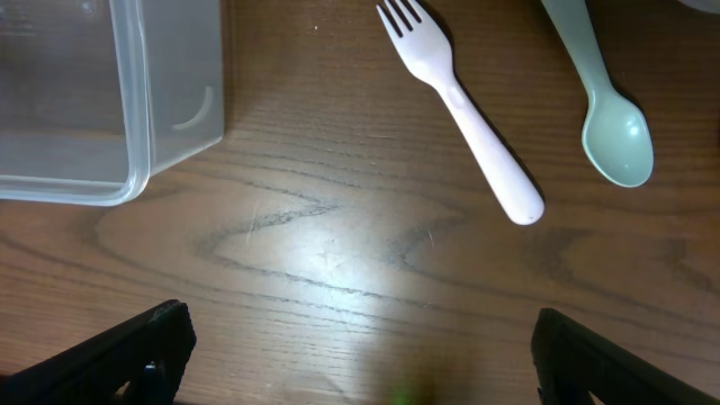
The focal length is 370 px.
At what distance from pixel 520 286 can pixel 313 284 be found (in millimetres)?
144

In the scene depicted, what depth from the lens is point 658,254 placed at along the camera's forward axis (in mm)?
228

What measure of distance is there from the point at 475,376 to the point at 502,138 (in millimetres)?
178

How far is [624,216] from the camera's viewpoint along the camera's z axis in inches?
8.78

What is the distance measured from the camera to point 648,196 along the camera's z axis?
21.8cm

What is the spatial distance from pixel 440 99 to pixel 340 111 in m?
0.061

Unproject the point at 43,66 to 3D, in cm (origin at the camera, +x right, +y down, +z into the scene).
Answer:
(-20.8, -8.9, 24.0)

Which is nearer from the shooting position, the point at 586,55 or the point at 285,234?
the point at 586,55

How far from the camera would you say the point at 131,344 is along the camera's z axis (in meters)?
0.072

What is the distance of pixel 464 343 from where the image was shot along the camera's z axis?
26.6 centimetres

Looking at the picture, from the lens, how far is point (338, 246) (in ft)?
0.836

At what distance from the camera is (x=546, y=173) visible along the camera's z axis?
0.726 feet

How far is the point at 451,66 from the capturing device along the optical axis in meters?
0.207

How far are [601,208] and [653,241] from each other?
40mm

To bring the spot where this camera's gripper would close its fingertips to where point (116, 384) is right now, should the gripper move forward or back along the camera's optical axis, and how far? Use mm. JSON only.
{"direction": "back", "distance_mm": 26}

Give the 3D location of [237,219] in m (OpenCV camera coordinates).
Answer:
(-0.084, 0.013, 0.258)

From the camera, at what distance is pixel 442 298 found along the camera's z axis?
257 millimetres

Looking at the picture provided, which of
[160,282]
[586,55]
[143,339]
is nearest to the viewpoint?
[143,339]

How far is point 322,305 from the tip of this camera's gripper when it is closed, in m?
0.183

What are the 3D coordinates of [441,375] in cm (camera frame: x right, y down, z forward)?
(6.5, 13.3, 27.7)

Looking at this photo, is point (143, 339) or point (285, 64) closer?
point (143, 339)

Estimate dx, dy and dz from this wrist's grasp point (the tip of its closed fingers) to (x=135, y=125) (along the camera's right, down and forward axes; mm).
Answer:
(-81, -63, 39)

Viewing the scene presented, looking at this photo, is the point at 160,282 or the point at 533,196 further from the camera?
the point at 160,282

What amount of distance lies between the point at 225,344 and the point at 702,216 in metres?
0.341

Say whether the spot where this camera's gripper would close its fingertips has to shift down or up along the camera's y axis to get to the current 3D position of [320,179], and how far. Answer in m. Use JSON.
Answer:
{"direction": "up", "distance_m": 0.049}

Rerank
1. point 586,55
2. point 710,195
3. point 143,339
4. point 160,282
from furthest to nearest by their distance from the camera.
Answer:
point 160,282 > point 710,195 > point 586,55 > point 143,339

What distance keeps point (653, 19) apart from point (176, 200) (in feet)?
1.010
